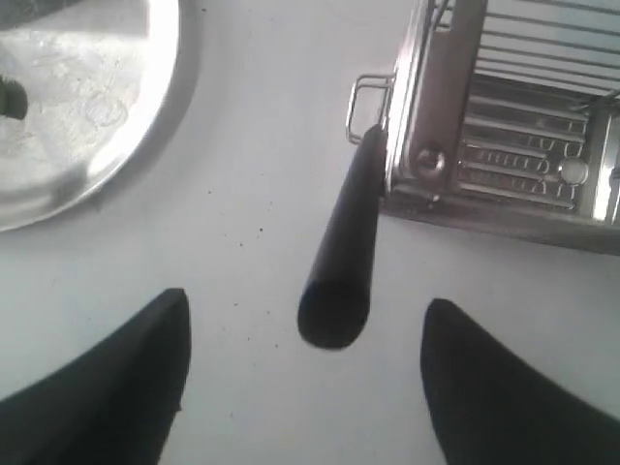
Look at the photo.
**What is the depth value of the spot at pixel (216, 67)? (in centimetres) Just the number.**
33.8

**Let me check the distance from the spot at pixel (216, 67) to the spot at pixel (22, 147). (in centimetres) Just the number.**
14.5

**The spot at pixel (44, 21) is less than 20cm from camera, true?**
No.

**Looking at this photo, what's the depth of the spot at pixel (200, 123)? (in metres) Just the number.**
0.336

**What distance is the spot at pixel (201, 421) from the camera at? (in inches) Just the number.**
3.2

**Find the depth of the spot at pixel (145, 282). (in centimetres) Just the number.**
33.0

